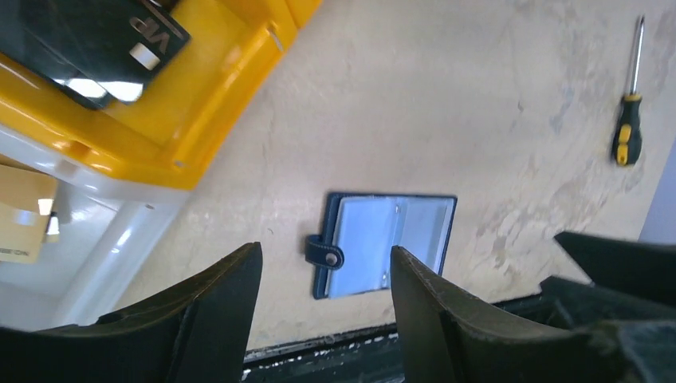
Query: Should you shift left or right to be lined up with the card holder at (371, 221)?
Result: Right, as far as I can tell.
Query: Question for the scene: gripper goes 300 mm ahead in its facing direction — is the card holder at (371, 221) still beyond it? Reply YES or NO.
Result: NO
